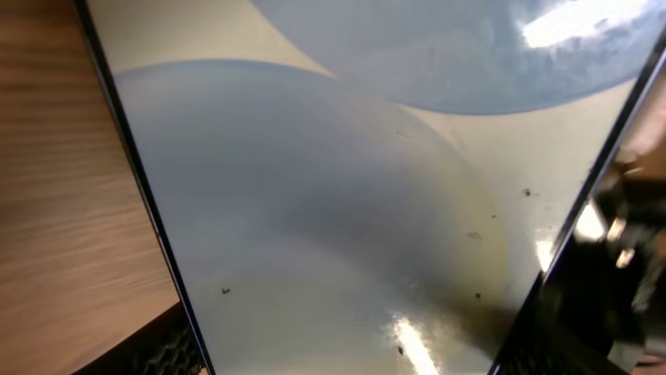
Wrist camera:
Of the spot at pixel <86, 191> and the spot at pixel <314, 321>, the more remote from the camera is the spot at pixel <86, 191>.
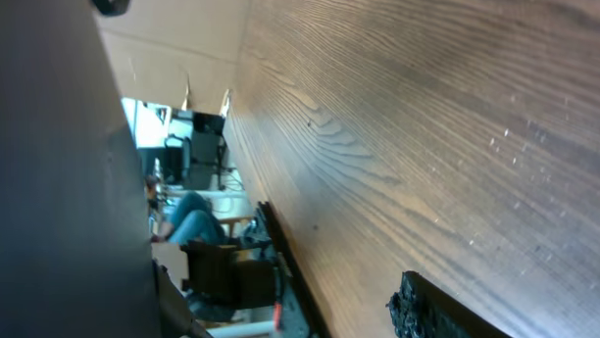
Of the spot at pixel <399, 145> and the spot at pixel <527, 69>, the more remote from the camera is the spot at pixel <399, 145>.
